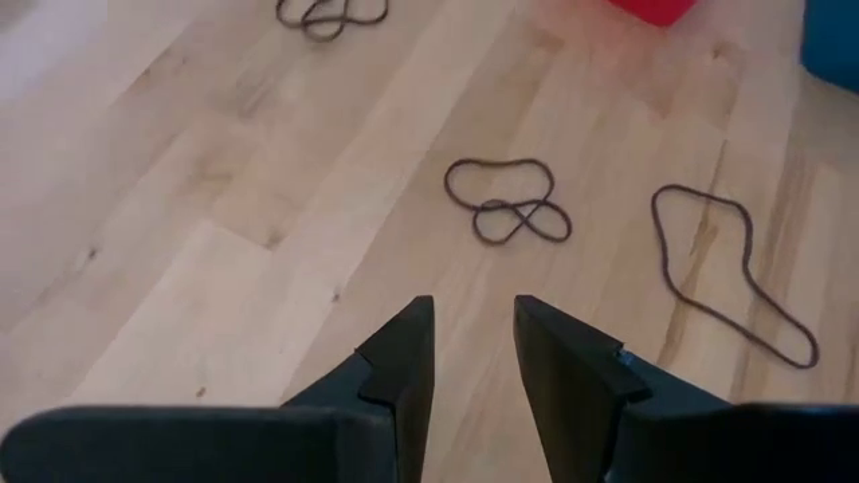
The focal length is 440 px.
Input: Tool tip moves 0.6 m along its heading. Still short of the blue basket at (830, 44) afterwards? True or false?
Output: False.
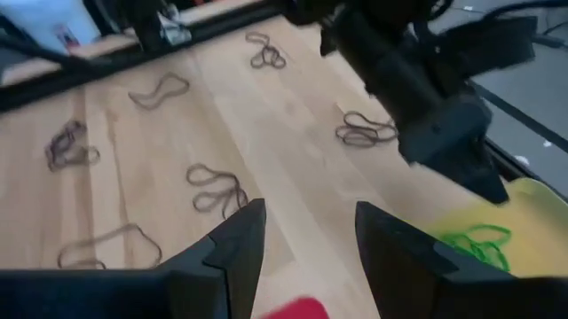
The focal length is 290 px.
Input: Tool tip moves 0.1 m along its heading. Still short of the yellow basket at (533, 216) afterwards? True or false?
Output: True.
